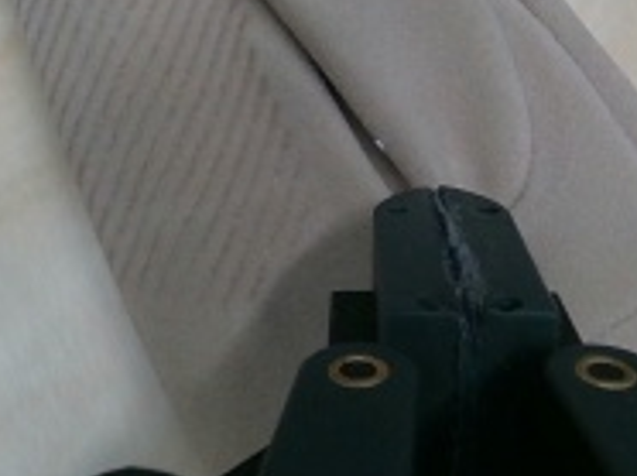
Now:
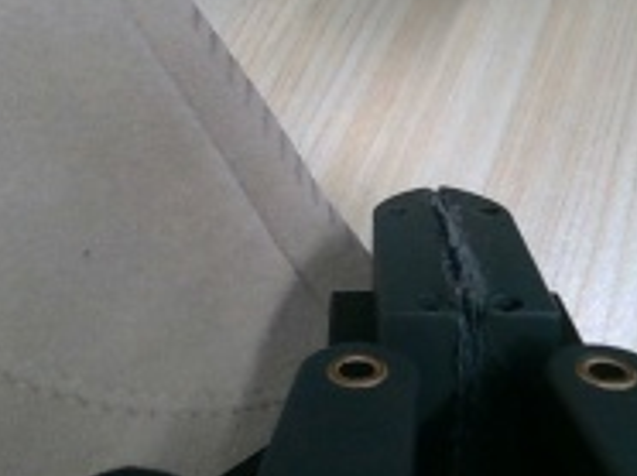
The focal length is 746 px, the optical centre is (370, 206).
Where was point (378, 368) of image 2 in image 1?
on the gripper
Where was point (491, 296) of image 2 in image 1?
on the gripper
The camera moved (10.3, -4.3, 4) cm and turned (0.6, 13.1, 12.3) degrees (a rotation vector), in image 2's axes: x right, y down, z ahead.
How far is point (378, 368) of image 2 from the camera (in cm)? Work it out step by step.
Match in image 1: it moves with the camera, so can't triangulate
Depth by eye ≈ 7.2 cm
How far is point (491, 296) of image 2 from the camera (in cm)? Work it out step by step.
Match in image 1: it moves with the camera, so can't triangulate
Depth by eye ≈ 8.1 cm
